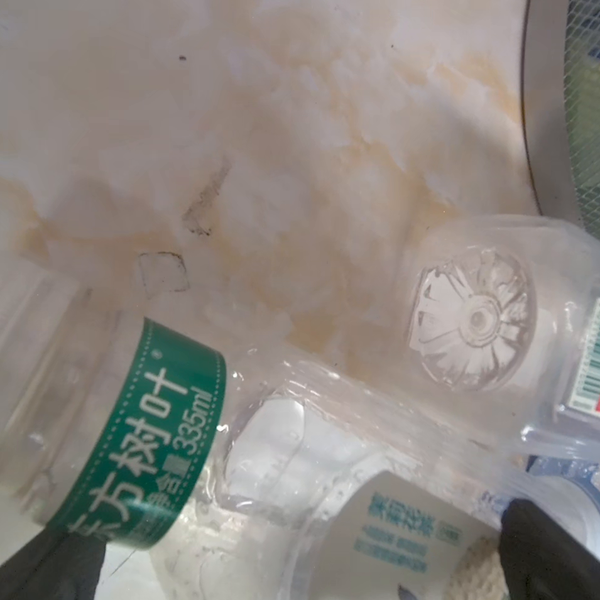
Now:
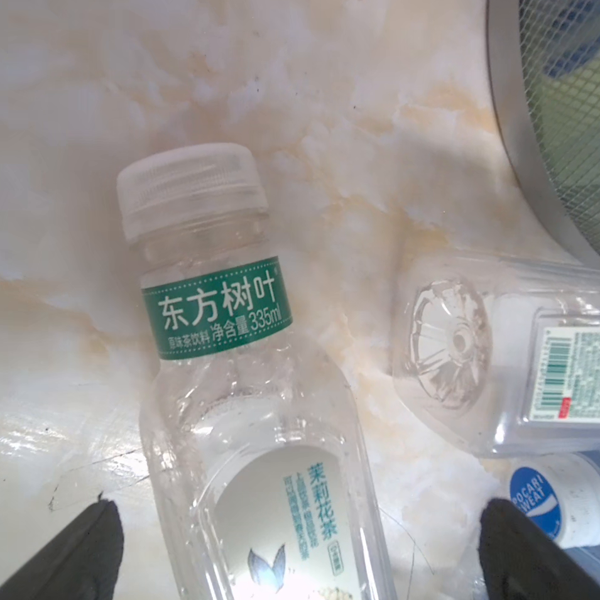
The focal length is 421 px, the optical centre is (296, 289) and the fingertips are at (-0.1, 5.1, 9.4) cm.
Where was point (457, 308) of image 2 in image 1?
[479, 283]
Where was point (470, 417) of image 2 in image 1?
[491, 402]
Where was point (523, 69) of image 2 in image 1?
[565, 53]
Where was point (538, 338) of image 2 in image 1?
[591, 309]
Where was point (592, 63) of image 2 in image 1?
out of view
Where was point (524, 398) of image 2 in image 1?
[566, 380]
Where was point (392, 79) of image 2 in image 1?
[433, 30]
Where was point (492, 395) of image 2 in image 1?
[528, 376]
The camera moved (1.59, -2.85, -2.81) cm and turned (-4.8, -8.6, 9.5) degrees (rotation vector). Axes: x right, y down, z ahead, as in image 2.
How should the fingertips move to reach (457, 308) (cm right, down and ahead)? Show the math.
Match in image 1: (479, 283)
Lens distortion: small
Corrected for the turn = (479, 283) rotated by (4.8, 8.6, -9.5) degrees = (555, 207)
Parallax in y = 207 − 308 = -101 px
Pixels from centre = 207 − 289 = -82 px
Depth = (focal length × move down − pixels from centre × move ahead) ÷ parallax = (421 × (-2.85) − (-82) × (-2.81)) ÷ (-101) = (-1199.85 − 230.42) ÷ (-101) = -1430.27 ÷ (-101) = 14.2 cm
Right of the camera = (x − centre x) × depth ÷ focal length = (457 − 296) × 14.2 ÷ 421 = 5.4 cm
Down from the camera = (y − centre y) × depth ÷ focal length = (308 − 289) × 14.2 ÷ 421 = 0.6 cm
Offset = (right, down, depth) − fingertips = (5.4, 0.6, 14.2) − (-0.1, 5.1, 9.4) = (5.5, -4.5, 4.8) cm
Between the fingers? no
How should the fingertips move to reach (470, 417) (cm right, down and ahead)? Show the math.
Match in image 1: (491, 402)
Lens distortion: small
Corrected for the turn = (491, 402) rotated by (4.8, 8.6, -9.5) degrees = (585, 332)
Parallax in x = 585 − 470 = 115 px
Pixels from centre = 585 − 296 = 289 px
Depth = (focal length × move right − pixels from centre × move ahead) ÷ parallax = (421 × 1.59 − 289 × (-2.81)) ÷ 115 = (669.39 − (-812.09)) ÷ 115 = 1481.48 ÷ 115 = 12.9 cm
Right of the camera ≈ 5.3 cm
Down from the camera ≈ 3.7 cm
Offset = (right, down, depth) − fingertips = (5.3, 3.7, 12.9) − (-0.1, 5.1, 9.4) = (5.4, -1.4, 3.5) cm
Between the fingers? no
